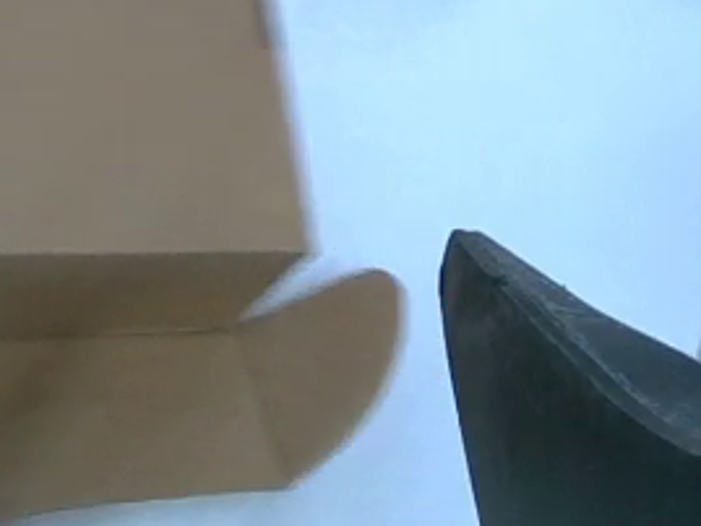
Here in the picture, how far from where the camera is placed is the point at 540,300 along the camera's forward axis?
0.376 feet

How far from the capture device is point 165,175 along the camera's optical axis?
0.842 ft

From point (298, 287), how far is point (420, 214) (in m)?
0.06

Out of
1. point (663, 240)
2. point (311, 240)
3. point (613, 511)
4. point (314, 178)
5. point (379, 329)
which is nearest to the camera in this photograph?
point (613, 511)

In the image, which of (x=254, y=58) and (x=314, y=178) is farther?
(x=314, y=178)

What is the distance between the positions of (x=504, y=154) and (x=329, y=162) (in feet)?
0.24

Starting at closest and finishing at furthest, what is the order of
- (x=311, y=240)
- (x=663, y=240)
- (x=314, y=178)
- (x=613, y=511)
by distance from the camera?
(x=613, y=511) < (x=311, y=240) < (x=314, y=178) < (x=663, y=240)

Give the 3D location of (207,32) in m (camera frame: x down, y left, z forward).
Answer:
(-0.064, 0.040, 0.277)

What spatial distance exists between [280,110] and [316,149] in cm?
7.6

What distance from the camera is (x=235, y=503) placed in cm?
30.1

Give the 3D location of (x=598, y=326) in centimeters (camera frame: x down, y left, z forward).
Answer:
(0.6, -2.5, 10.8)

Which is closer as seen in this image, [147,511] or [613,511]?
[613,511]

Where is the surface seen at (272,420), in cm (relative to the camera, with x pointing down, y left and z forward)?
(4.5, 2.3, 30.5)

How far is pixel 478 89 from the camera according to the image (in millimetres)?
395

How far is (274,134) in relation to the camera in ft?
0.90

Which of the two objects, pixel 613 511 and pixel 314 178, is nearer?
pixel 613 511

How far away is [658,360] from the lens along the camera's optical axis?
0.325ft

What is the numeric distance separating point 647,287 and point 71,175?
23.4 cm

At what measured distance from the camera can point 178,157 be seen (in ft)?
0.85

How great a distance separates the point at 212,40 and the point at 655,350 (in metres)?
0.20

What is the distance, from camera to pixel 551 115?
1.334 feet

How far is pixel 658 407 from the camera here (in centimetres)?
8.7

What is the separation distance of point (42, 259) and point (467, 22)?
0.747ft
